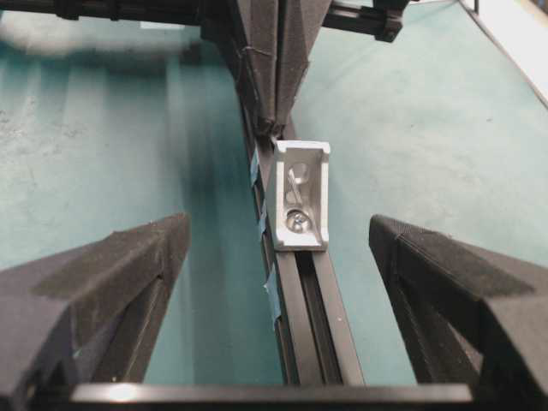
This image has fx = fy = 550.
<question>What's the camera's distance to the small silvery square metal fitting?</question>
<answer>0.20 m</answer>
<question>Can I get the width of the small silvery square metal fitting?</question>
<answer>0.02 m</answer>
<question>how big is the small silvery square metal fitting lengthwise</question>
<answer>0.04 m</answer>
